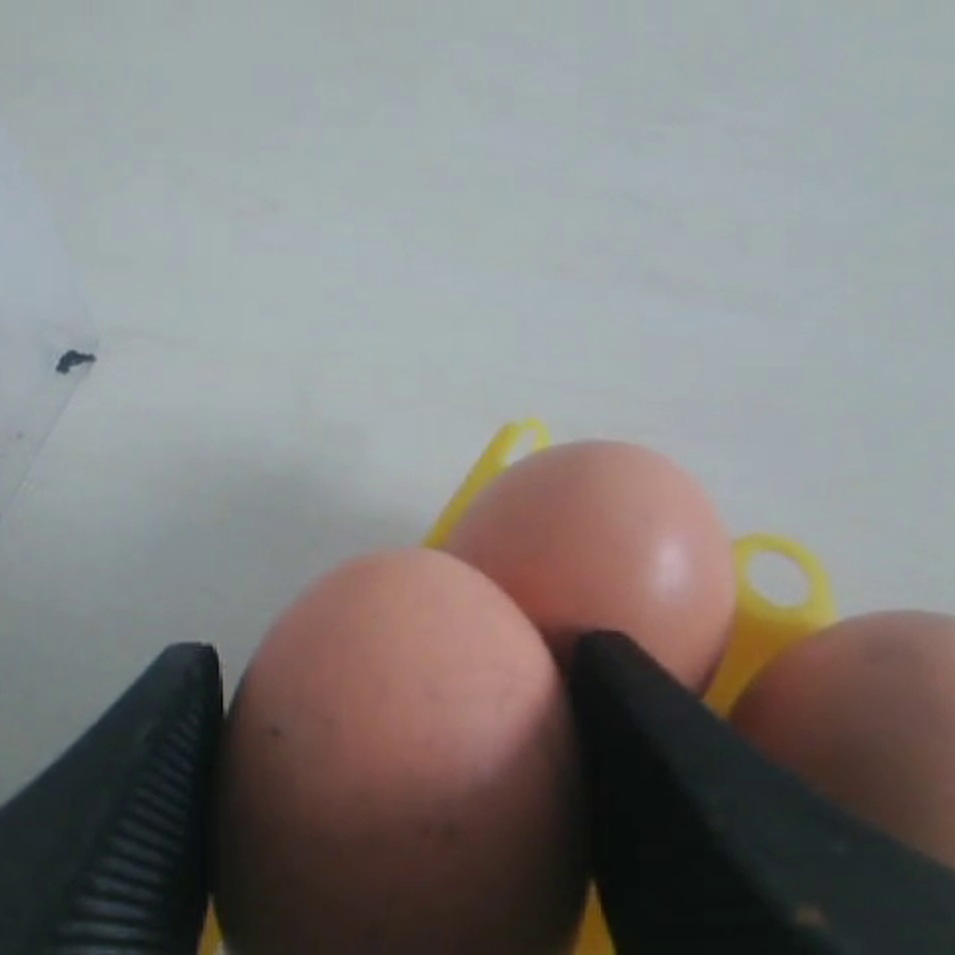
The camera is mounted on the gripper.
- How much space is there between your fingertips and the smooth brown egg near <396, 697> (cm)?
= 2.8
